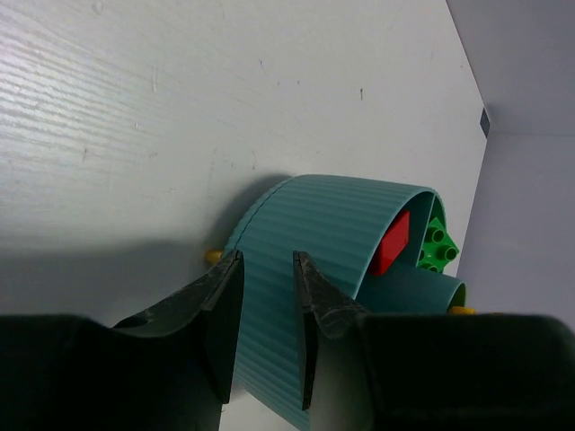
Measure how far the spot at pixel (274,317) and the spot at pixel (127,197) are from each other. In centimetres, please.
8.5
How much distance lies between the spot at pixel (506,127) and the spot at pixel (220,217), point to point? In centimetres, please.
78.9
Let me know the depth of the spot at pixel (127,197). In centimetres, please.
15.7
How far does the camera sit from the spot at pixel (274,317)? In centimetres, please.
15.7
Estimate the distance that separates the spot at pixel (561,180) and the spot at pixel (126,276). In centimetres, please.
86.8
